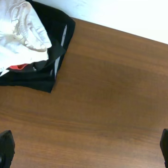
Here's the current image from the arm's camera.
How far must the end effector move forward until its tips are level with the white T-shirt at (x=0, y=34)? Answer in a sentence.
Along the gripper's pointing direction, the white T-shirt at (x=0, y=34) lies ahead of the fingertips by 345 mm.
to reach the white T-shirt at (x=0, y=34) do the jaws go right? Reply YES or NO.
NO.
